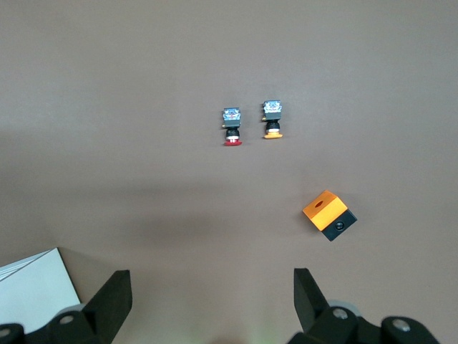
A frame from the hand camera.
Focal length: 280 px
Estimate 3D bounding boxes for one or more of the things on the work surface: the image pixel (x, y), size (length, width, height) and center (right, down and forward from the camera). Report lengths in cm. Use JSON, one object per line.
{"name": "orange and black block", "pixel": [327, 212], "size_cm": [7.4, 7.1, 7.4], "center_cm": [20.9, 8.8, 59.0]}

